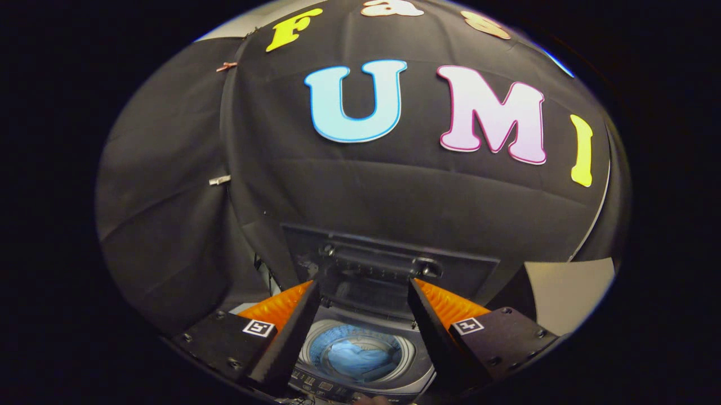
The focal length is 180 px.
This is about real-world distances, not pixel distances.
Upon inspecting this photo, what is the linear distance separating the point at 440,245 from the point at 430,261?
376 mm

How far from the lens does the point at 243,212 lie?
2.569ft

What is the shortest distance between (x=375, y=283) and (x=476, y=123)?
1.670ft

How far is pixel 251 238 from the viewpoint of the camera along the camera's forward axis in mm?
848

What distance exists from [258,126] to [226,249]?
0.736 m

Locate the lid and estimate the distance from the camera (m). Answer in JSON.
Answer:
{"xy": [388, 270], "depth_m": 0.254}

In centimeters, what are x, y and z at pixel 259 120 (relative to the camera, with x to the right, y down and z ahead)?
(-42.9, -41.9, 56.9)

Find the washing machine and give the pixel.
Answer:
(360,360)

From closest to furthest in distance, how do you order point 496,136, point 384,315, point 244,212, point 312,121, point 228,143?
1. point 384,315
2. point 496,136
3. point 312,121
4. point 228,143
5. point 244,212

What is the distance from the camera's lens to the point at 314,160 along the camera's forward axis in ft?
1.938

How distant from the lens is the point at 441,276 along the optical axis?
254 mm

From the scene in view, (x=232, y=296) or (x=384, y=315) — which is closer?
(x=384, y=315)

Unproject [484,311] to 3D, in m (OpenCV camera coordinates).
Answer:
(0.074, 0.072, 0.079)

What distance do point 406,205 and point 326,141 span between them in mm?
345

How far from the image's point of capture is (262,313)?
8.3cm

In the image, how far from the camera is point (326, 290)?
0.360 m

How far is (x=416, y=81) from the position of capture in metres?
0.373

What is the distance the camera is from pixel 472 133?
0.398 metres

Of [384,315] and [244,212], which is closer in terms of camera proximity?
[384,315]
